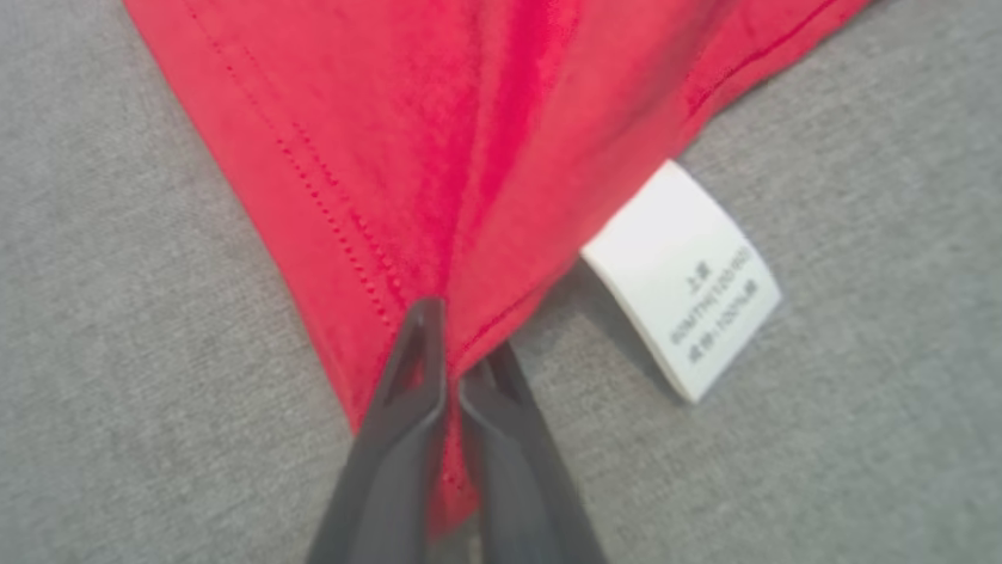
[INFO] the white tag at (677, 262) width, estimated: 3 centimetres.
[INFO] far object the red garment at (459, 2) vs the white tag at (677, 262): The red garment.
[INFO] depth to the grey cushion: 11 centimetres.
